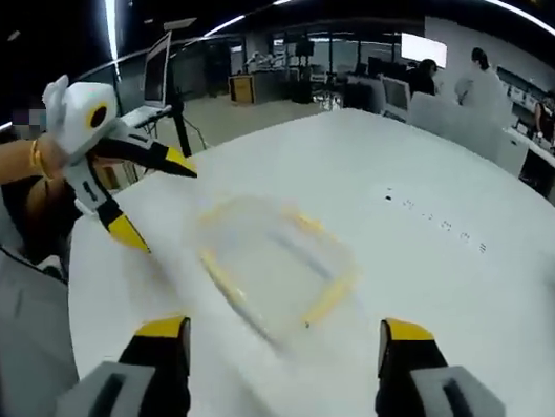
The picture puts the point at (x=255, y=155) at a depth of 554 mm.
From the camera's viewpoint, the closer of the point at (x=410, y=133) and the point at (x=378, y=66) is the point at (x=410, y=133).
In this image, the depth of the point at (x=143, y=241) is roughly 193 mm.
